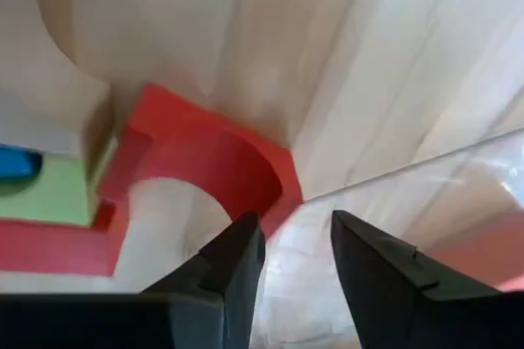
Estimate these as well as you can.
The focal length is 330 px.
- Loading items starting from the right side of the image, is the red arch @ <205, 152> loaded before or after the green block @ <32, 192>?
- before
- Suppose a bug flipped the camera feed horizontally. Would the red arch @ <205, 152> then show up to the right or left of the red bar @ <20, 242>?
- left
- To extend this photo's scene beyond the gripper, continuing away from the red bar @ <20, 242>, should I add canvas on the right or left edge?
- right
